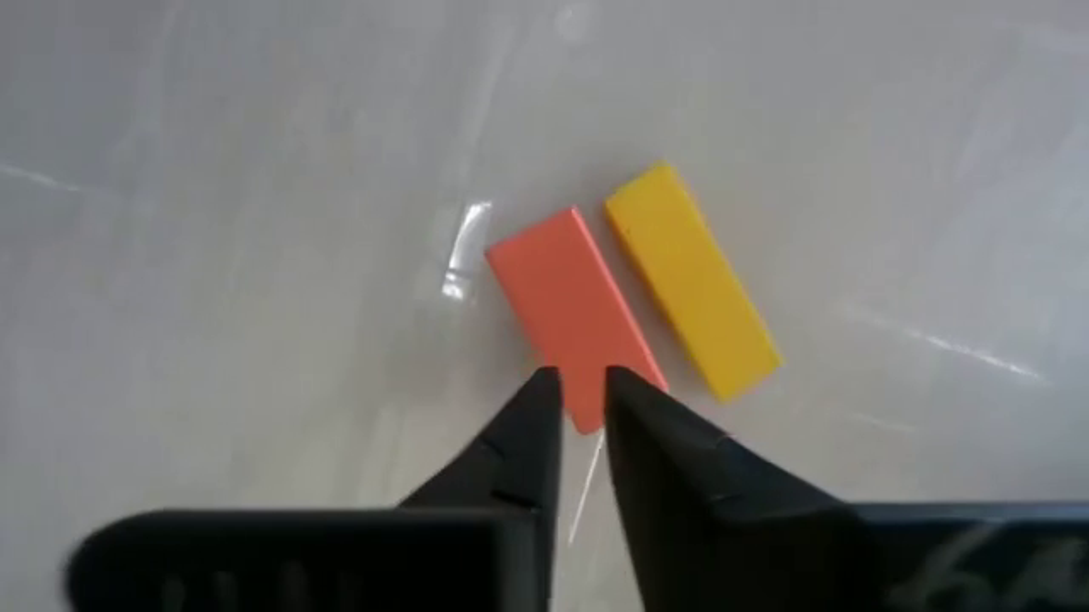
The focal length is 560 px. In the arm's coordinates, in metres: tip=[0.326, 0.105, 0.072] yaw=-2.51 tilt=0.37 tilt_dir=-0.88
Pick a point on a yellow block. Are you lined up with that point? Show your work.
Yellow block: at (655, 218)
Where the gripper would land: (581, 365)
Offset right in the picture ≈ 0.023 m
Offset up in the picture ≈ 0.044 m
Picture right, in the arm's axes = (cos(yaw), sin(yaw)) = (cos(-2.51), sin(-2.51)) = (-0.807, -0.590)
Picture up, in the arm's axes = (-sin(yaw), cos(yaw)) = (0.590, -0.807)
Move = offset right * picture right + offset up * picture up = 0.023 * (-0.807, -0.590) + 0.044 * (0.590, -0.807) = (0.007, -0.049) m
New position = tip + move = (0.326, 0.105) + (0.007, -0.049) = (0.333, 0.056) m
Distance to move = sqrt(0.007^2 + (-0.049)^2) = 0.049 m
Lined up (within 0.02 m)? 0.049 >= 0.02, so no
